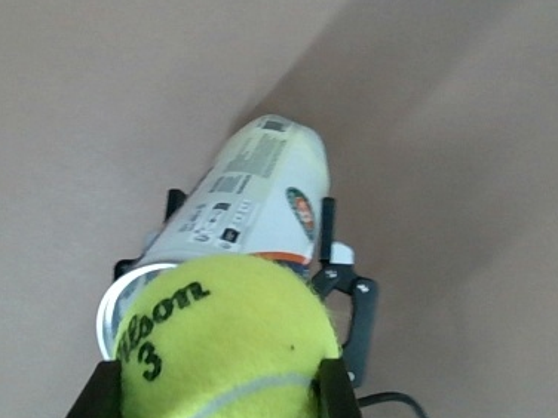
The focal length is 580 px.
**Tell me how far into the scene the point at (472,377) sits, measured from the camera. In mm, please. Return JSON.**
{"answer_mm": 480}

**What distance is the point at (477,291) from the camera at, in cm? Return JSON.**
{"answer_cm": 44.6}

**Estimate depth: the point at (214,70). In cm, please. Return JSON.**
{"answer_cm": 38.6}

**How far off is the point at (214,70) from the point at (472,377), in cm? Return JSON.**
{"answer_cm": 32.1}

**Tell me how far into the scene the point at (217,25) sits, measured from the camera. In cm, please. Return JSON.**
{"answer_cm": 37.3}

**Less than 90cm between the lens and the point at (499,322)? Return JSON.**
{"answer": true}

